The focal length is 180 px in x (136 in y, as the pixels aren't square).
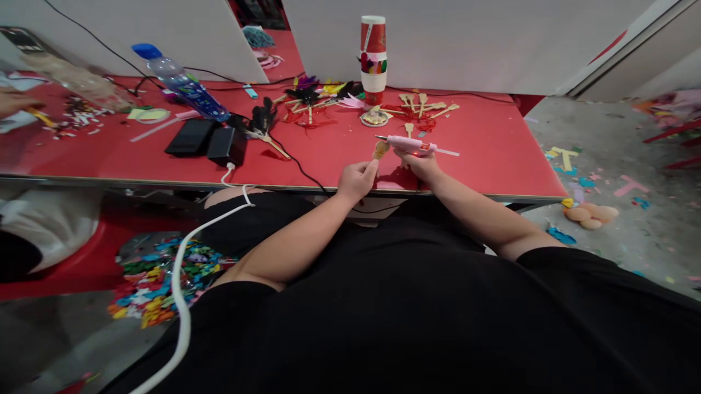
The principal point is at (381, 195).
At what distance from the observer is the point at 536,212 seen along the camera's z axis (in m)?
1.27

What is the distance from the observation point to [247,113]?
0.57 m

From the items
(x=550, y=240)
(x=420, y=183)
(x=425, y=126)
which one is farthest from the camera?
(x=425, y=126)

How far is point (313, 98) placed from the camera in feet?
1.98

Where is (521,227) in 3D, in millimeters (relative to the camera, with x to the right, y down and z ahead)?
(262, 79, 334)

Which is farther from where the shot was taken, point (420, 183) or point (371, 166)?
point (420, 183)

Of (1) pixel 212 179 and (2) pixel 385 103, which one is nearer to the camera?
(1) pixel 212 179

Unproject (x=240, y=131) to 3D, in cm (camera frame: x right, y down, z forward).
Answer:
(-40.9, -24.9, 51.8)

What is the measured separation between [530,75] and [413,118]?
513 mm

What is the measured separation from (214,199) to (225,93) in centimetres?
57.8

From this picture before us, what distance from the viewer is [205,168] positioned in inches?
18.49

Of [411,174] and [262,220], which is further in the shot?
[411,174]

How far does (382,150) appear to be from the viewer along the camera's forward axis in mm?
369

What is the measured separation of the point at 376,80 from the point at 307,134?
28.5 centimetres

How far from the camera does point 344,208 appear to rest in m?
0.36

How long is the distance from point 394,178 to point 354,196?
0.453ft

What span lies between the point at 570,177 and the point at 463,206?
1.75 meters

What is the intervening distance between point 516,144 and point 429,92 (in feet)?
1.33

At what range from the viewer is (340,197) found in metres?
0.37

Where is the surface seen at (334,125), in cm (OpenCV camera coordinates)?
(-14.7, -28.9, 55.5)

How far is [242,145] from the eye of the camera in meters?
0.48

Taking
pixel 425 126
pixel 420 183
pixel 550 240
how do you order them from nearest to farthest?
pixel 550 240
pixel 420 183
pixel 425 126

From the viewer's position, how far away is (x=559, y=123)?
1779 millimetres
